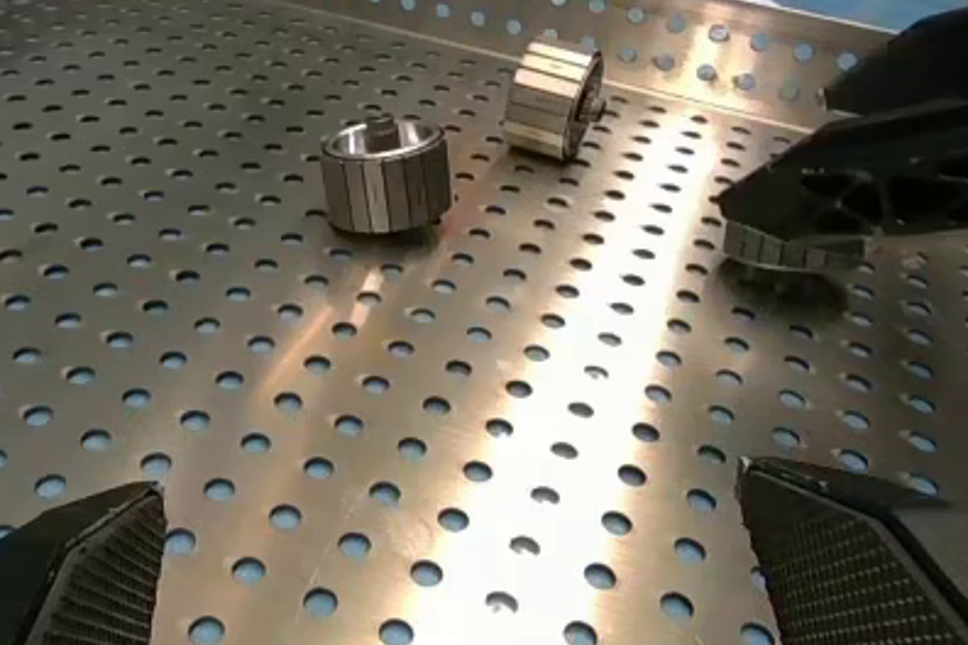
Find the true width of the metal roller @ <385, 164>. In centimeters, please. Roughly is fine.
4 centimeters
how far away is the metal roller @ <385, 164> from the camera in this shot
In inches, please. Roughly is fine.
10 inches
